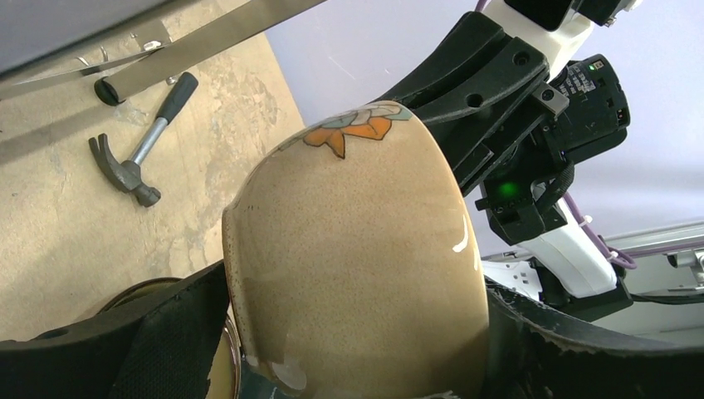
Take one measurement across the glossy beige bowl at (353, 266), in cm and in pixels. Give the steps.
Actual size ≈ 6.6 cm
Opposite edges: (229, 285), (474, 241)
Size in the image = √((474 − 229)² + (285 − 241)²) = 249 px
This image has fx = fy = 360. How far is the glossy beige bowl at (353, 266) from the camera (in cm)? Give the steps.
Distance from the camera = focal length × actual size / size in the image = 360 × 6.6 / 249 = 9.5 cm
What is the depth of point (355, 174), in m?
0.092
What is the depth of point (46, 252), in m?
0.231
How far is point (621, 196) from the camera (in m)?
0.665
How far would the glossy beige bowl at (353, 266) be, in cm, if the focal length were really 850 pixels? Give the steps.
Distance from the camera = focal length × actual size / size in the image = 850 × 6.6 / 249 = 22.5 cm
